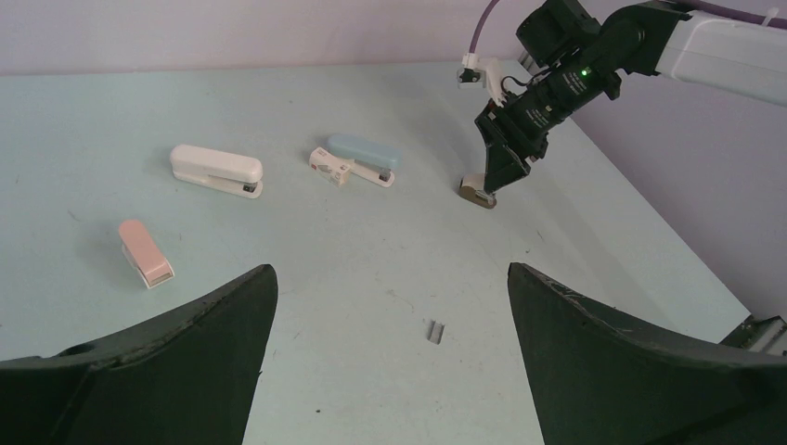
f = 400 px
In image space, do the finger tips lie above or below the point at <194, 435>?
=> above
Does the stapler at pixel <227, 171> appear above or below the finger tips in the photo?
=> above
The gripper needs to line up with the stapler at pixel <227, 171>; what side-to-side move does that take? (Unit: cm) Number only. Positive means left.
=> 19.3
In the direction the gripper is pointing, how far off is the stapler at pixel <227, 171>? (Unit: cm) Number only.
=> 26.1
